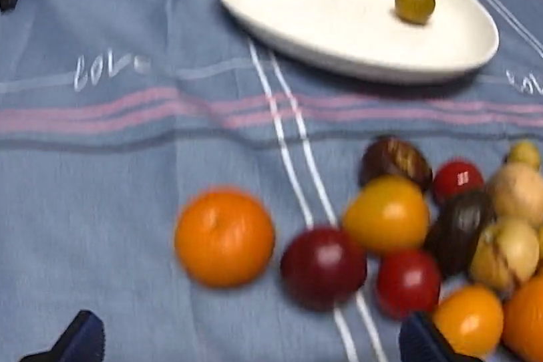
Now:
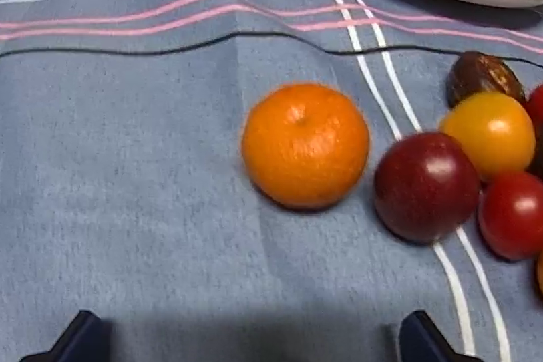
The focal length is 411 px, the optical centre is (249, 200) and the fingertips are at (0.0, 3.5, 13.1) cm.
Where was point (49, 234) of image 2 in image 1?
[29, 307]
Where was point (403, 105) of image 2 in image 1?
[318, 190]
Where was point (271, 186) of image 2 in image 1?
[197, 272]
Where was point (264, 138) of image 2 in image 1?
[189, 237]
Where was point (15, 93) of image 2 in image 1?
out of view
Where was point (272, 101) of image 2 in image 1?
[195, 207]
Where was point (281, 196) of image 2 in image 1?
[206, 279]
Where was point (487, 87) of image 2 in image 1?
[392, 171]
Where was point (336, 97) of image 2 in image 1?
[245, 201]
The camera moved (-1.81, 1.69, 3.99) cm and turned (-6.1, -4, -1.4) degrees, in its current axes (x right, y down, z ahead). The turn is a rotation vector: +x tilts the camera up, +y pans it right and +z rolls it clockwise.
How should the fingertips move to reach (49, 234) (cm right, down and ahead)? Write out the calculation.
Match in image 1: (29, 307)
Lens distortion: too large to triangulate
Estimated depth: about 14.0 cm
Right of the camera: about -7.4 cm
Down from the camera: about 1.3 cm
Offset = (right, down, depth) - fingertips = (-7.4, 1.3, 14.0) - (0.0, 3.5, 13.1) = (-7.4, -2.2, 0.9) cm
Between the fingers? no
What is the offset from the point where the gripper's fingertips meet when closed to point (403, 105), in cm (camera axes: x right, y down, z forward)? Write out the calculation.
Match in image 1: (318, 190)
Lens distortion: too large to triangulate
Estimated depth: about 18.0 cm
Right of the camera: about 7.3 cm
Down from the camera: about -4.5 cm
Offset = (right, down, depth) - fingertips = (7.3, -4.5, 18.0) - (0.0, 3.5, 13.1) = (7.3, -8.0, 4.9) cm
Between the fingers? no
